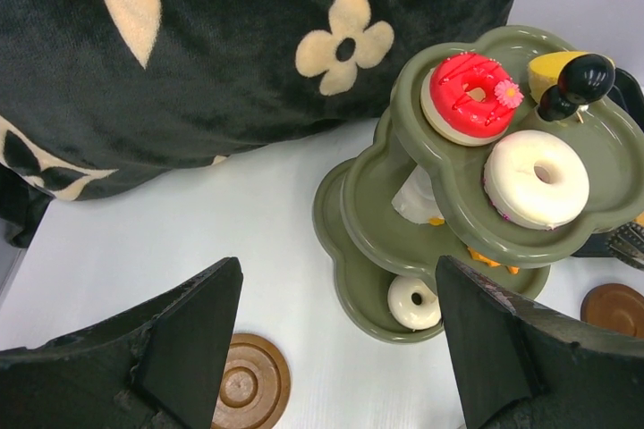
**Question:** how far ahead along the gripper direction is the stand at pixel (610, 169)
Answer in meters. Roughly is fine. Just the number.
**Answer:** 0.13

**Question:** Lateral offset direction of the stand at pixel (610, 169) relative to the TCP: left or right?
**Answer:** right

